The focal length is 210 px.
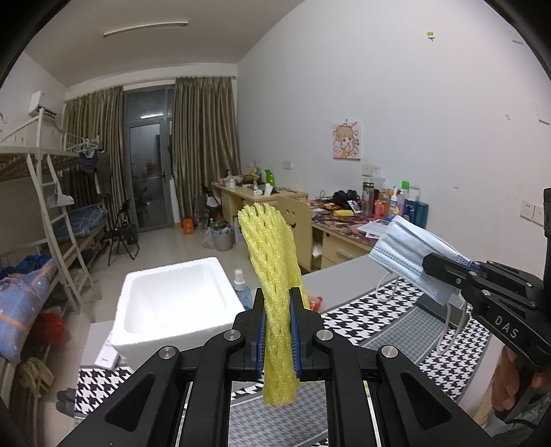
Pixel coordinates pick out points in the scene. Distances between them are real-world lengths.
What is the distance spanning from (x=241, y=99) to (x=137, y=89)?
6.487 ft

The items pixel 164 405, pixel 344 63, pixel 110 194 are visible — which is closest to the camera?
pixel 164 405

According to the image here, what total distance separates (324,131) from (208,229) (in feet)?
6.000

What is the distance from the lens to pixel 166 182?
3.341 meters

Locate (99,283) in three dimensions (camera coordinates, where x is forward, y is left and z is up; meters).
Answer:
(1.741, 2.028, -0.499)

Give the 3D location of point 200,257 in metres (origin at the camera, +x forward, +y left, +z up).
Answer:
(2.429, 0.919, -0.221)

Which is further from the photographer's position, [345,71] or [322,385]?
[345,71]

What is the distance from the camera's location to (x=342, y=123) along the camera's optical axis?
147.8 centimetres

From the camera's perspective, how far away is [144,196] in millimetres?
3218

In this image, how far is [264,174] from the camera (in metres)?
2.809

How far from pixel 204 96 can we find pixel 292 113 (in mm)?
2099

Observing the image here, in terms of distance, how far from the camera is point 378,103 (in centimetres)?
114.1

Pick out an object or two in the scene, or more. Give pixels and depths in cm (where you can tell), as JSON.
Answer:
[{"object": "yellow foam fruit net", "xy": [272, 268]}, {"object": "white foam box", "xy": [172, 303], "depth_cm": 34.4}]

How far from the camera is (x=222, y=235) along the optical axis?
2.525m

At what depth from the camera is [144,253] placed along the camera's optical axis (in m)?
2.536

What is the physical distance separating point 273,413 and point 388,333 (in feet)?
0.948

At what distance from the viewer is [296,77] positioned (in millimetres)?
1798

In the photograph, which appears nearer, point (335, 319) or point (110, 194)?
point (335, 319)
